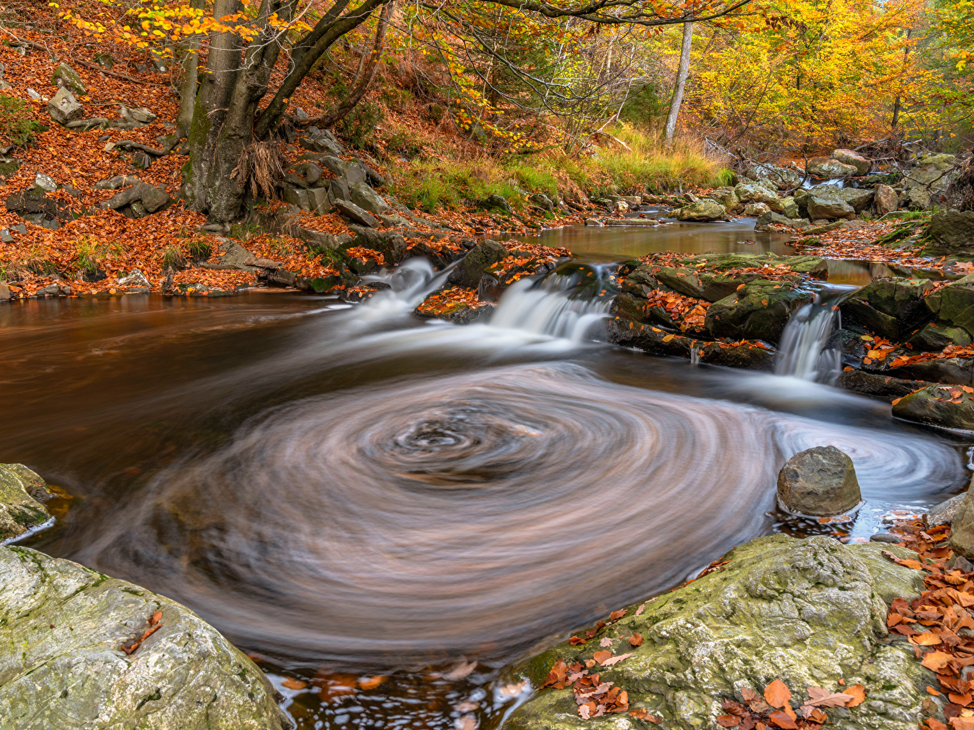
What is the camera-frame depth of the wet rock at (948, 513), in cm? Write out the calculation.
Edges: (925, 515), (965, 496)
Real size parallel to the image plane ≈ 27.9 cm
Size in the image = √((965 - 925)² + (515 - 496)²) = 44 px
Focal length ≈ 660 px
Depth = focal length × real size / size in the image = 660 × 27.9 / 44 = 418.5 cm
